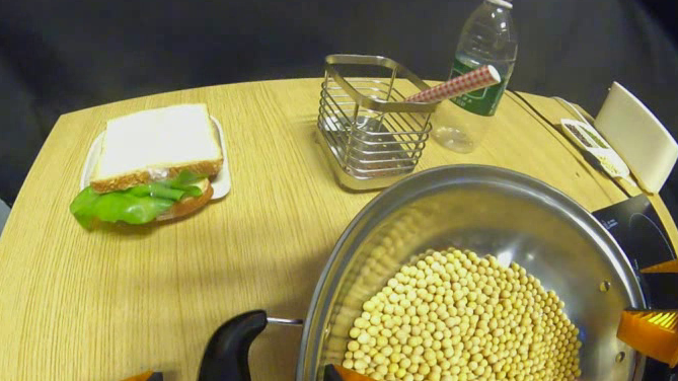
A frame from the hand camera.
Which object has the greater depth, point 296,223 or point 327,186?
Point 327,186.
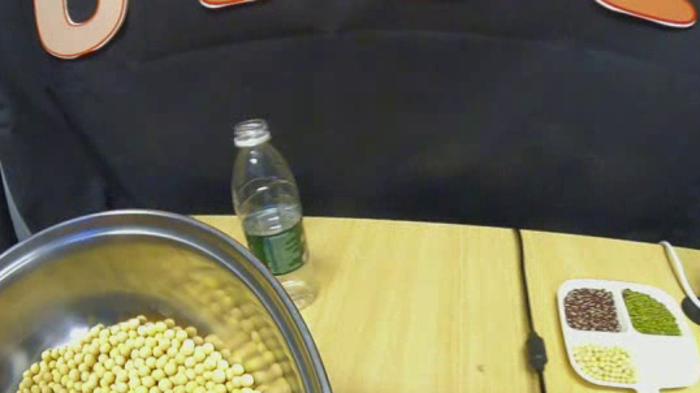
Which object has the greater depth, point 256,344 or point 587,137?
Point 587,137.
